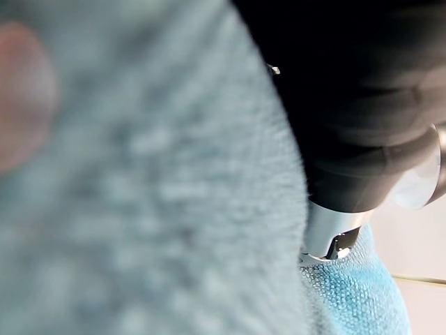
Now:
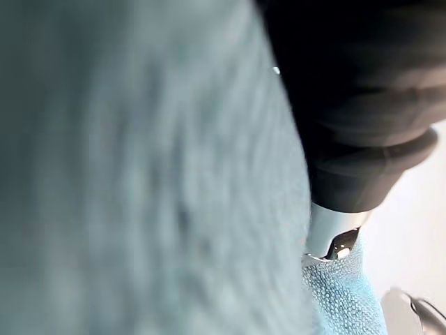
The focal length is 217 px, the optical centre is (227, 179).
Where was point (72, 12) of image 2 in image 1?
out of view
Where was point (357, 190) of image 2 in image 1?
on the gripper
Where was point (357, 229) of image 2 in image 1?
on the gripper
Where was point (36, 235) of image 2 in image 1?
out of view
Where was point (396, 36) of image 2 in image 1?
on the gripper
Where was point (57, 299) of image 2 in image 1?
out of view
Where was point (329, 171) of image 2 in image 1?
on the gripper
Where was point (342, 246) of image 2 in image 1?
on the gripper
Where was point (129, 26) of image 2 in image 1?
out of view
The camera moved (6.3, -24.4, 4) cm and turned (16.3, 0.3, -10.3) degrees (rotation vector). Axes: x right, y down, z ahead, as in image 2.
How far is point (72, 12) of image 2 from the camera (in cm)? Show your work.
Match in image 1: out of view, so can't triangulate
Depth ≈ 2.9 cm
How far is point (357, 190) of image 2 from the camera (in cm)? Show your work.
Match in image 1: it moves with the camera, so can't triangulate
Depth ≈ 6.5 cm
